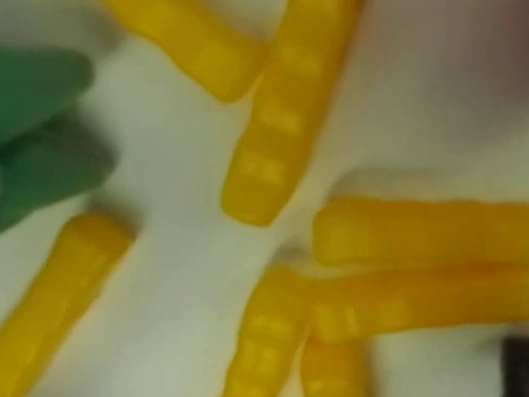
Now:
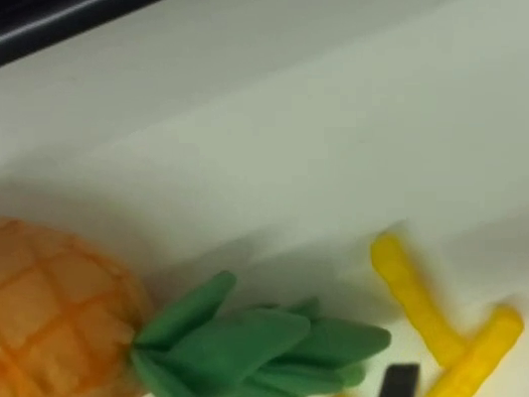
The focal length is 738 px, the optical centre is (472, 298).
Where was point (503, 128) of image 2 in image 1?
out of view
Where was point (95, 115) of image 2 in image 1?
out of view
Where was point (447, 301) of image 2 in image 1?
out of view
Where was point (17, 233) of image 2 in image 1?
out of view
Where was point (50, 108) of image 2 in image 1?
out of view
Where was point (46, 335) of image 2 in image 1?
out of view
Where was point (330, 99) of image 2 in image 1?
out of view
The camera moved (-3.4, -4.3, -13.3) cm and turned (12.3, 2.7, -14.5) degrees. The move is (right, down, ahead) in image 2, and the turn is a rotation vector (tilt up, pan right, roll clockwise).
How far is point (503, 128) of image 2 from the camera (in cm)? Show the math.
Same point in image 1: out of view, so can't triangulate
Depth by eye ≈ 27.0 cm
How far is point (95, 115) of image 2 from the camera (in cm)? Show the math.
Same point in image 1: out of view, so can't triangulate
Depth by eye ≈ 27.1 cm
